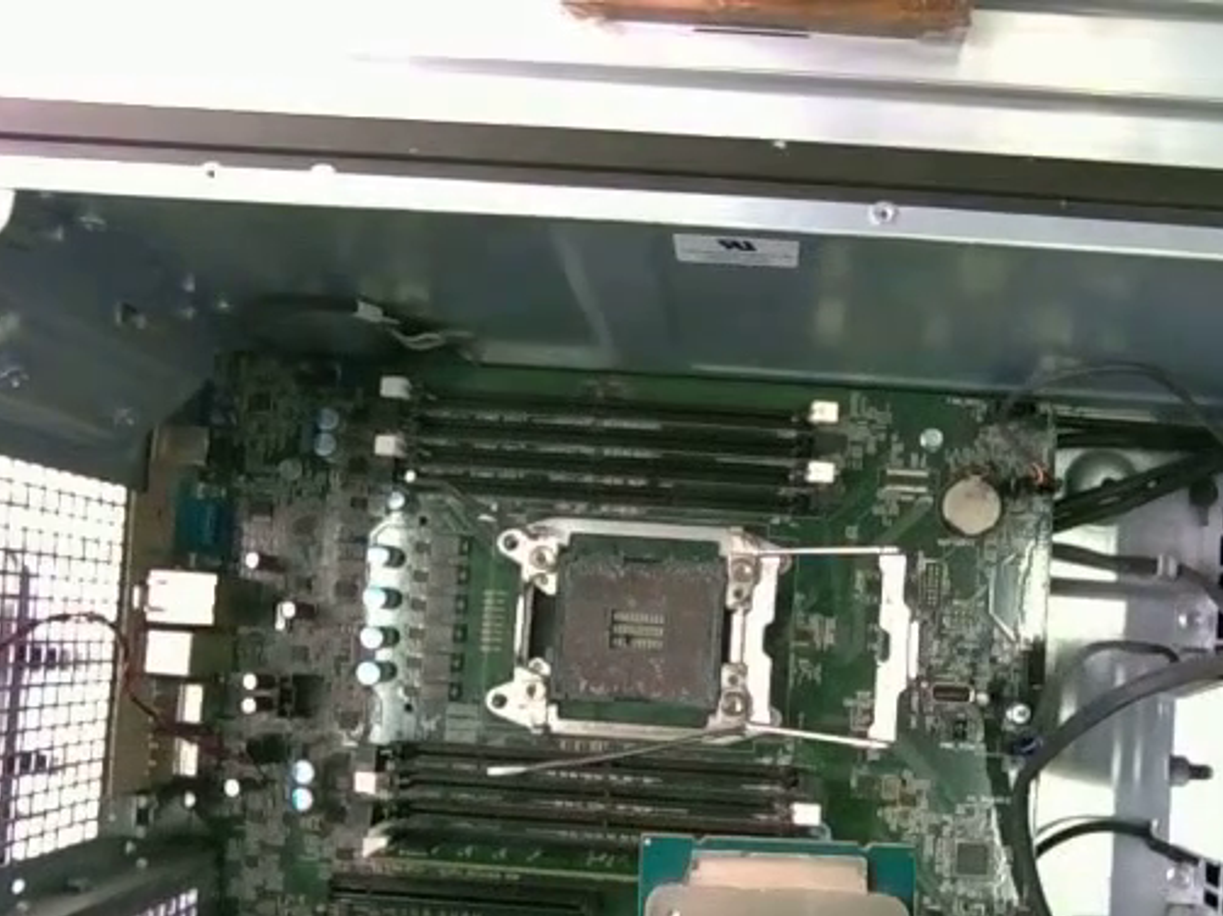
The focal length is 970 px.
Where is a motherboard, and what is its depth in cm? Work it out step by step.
Position in the image: (551, 620)
Endpoints: (180, 681), (1026, 733)
Apparent size = √((1026 - 180)² + (733 - 681)²) = 848 px
Real size ≈ 28.9 cm
Depth = focal length × real size / apparent size = 970 × 28.9 / 848 = 33.1 cm
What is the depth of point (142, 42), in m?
0.38
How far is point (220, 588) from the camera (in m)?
0.32
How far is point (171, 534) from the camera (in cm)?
32.8
